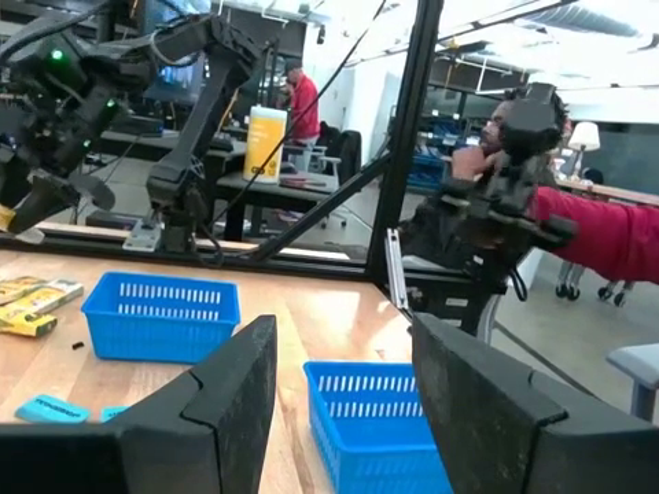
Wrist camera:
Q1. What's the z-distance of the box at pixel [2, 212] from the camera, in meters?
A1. approx. 0.475 meters

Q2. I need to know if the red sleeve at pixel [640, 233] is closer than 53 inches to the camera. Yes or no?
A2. yes

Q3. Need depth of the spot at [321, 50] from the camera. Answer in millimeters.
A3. approx. 4019 millimeters

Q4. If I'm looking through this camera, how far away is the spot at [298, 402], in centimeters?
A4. approx. 42.6 centimeters

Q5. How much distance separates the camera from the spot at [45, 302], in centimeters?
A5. approx. 48.6 centimeters

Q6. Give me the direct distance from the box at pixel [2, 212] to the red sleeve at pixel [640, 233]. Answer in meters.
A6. approx. 0.752 meters

